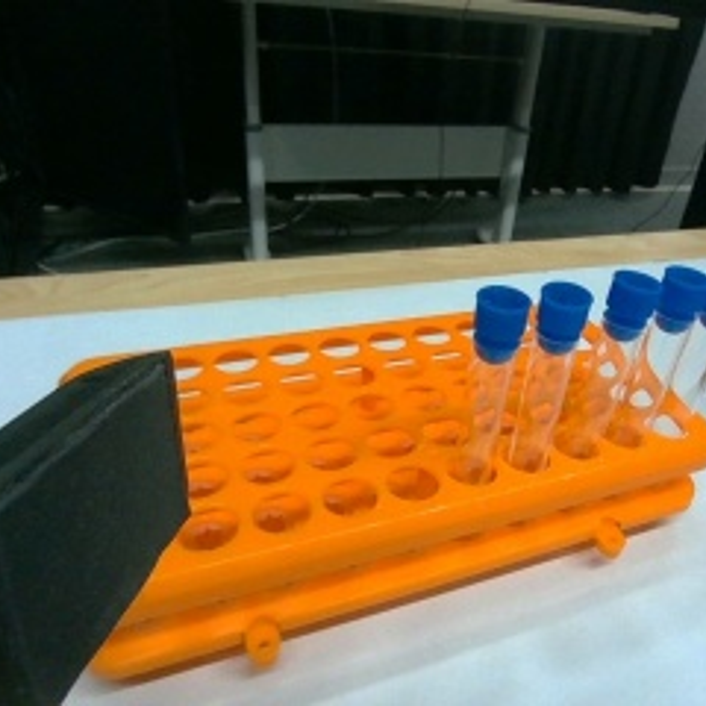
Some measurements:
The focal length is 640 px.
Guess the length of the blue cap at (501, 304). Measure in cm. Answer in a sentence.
The real-world length of the blue cap at (501, 304) comes to approximately 2 cm.
